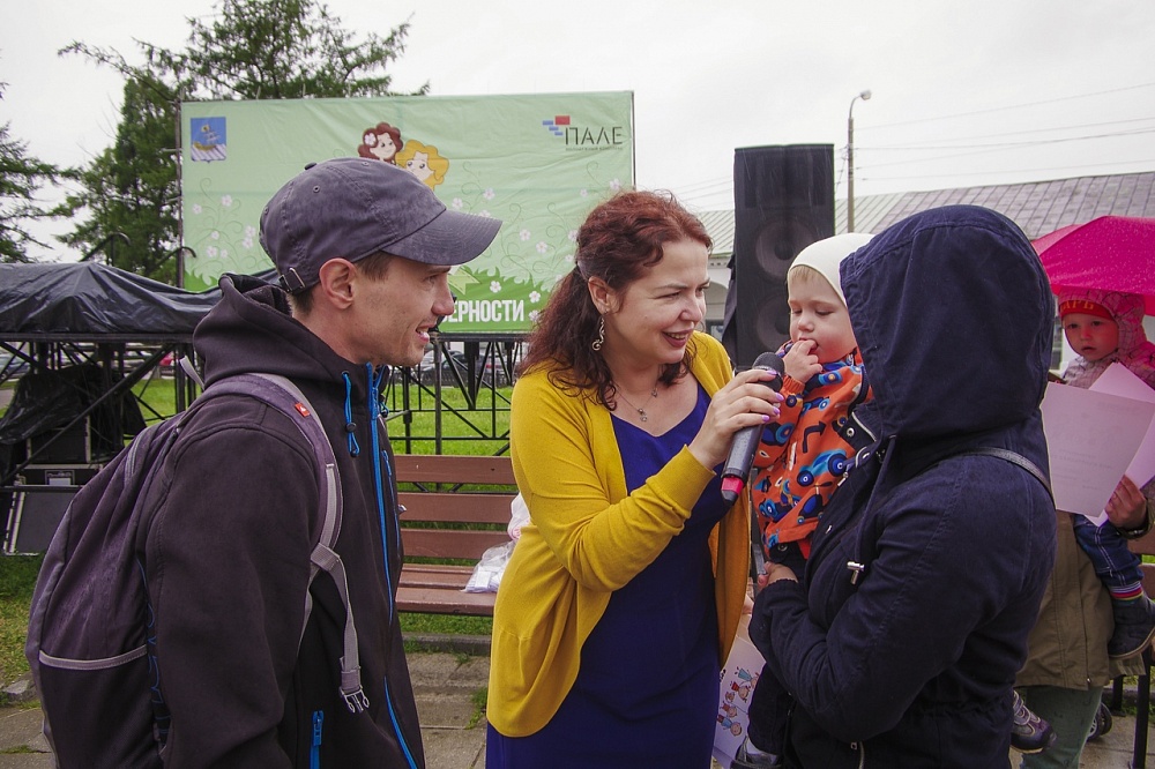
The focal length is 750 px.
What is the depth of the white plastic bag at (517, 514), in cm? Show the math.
Edge pixels: (521, 493), (513, 541)
True size ≈ 12.8 cm
Size in pixels = √((521 − 513)² + (541 − 493)²) = 49 px
Depth = focal length × true size / size in pixels = 750 × 12.8 / 49 = 195.9 cm
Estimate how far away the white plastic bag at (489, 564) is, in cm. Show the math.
Edge pixels: (464, 590), (514, 542)
True size ≈ 39.7 cm
Size in pixels = √((514 − 464)² + (590 − 542)²) = 69 px
Depth = focal length × true size / size in pixels = 750 × 39.7 / 69 = 431.5 cm
